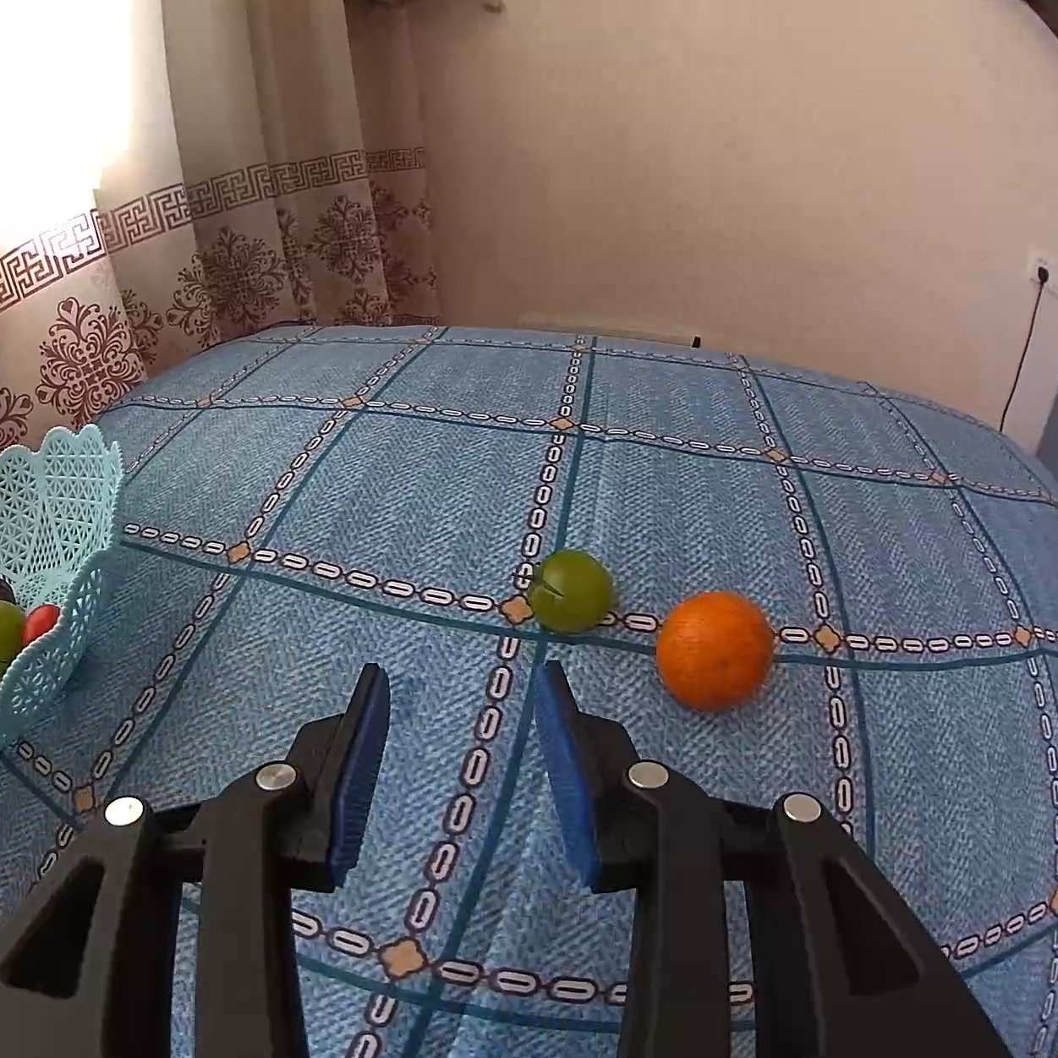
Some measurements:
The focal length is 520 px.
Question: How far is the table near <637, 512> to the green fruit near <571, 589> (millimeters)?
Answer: My estimate is 71 mm.

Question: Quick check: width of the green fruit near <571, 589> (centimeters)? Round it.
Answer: 3 cm wide.

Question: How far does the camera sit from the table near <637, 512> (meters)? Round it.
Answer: It's about 0.22 m away.

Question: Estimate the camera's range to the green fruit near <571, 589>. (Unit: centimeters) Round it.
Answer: Roughly 17 cm from the viewpoint.

